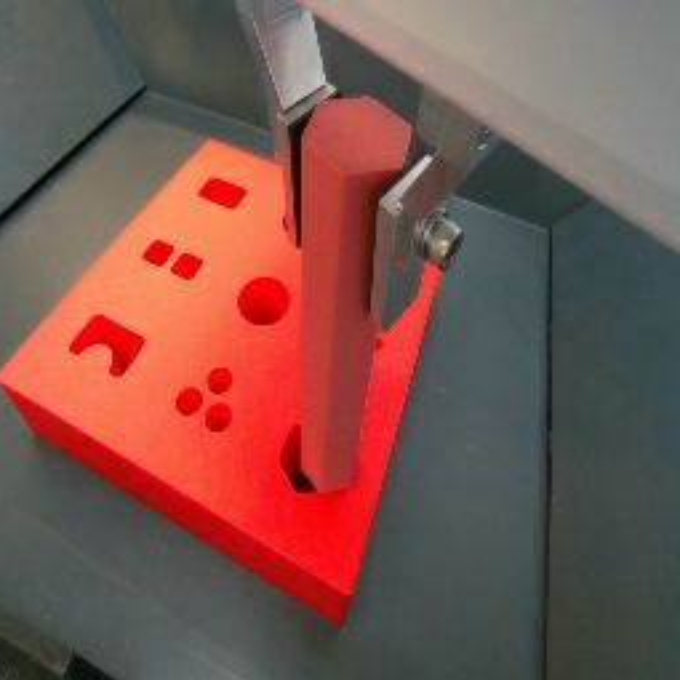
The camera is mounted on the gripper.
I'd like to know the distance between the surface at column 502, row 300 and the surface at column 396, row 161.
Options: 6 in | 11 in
11 in
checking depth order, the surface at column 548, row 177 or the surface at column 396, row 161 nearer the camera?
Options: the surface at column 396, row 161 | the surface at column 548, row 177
the surface at column 396, row 161
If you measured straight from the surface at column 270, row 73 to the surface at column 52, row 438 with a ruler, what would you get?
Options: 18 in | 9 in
9 in
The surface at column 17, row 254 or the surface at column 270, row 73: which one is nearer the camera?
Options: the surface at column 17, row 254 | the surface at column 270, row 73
the surface at column 270, row 73
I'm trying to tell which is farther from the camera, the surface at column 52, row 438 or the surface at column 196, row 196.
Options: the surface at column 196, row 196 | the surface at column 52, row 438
the surface at column 196, row 196
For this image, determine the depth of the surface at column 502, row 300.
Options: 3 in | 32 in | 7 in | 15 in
15 in
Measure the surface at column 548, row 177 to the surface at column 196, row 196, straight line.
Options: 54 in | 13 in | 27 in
13 in
